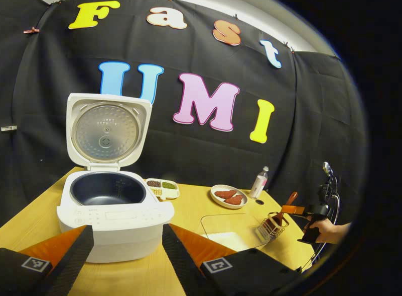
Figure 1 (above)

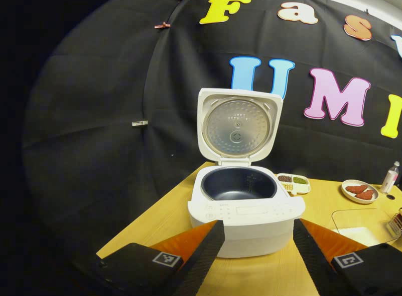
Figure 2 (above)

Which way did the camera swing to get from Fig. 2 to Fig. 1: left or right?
Right
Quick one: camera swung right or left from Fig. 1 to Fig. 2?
Left
